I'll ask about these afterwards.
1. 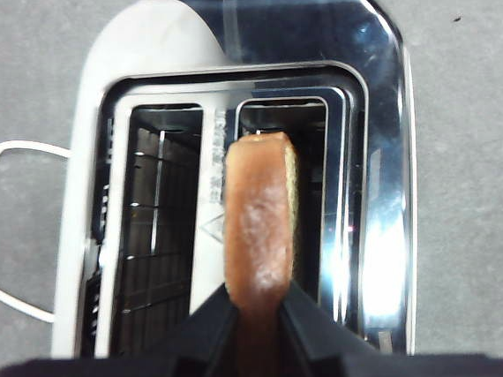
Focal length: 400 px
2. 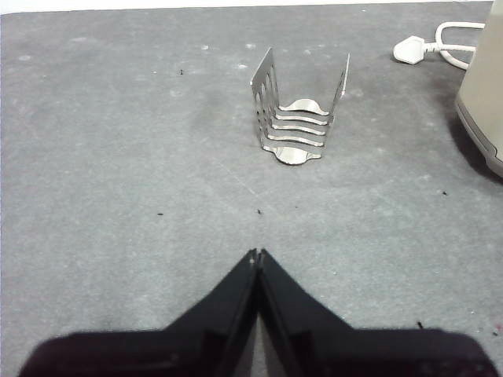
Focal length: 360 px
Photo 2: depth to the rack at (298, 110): 15 inches
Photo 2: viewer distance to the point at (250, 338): 4 inches
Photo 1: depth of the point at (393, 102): 6 inches
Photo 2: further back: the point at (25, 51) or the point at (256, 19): The point at (256, 19)
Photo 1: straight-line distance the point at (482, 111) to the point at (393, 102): 8 inches
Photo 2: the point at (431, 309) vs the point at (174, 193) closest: The point at (431, 309)
